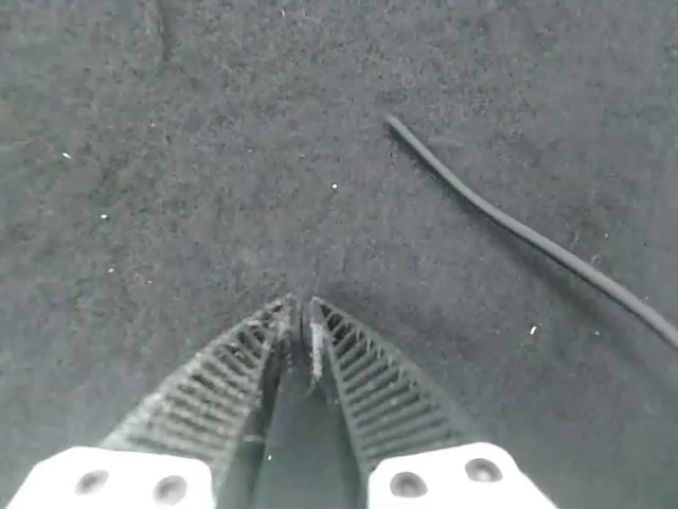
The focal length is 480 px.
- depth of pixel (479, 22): 6.0 in
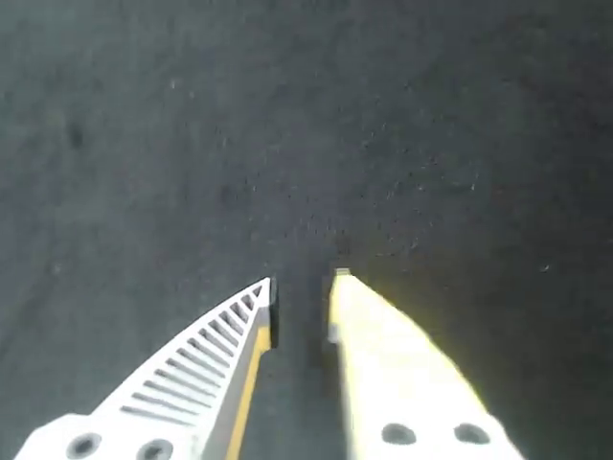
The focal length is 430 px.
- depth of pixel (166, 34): 6.6 in
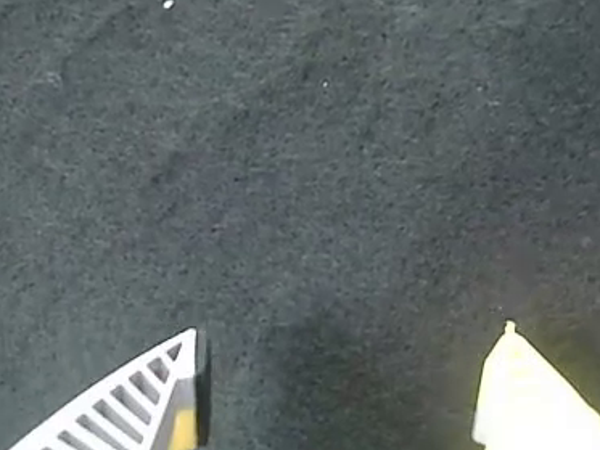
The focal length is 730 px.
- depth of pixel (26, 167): 6.2 in
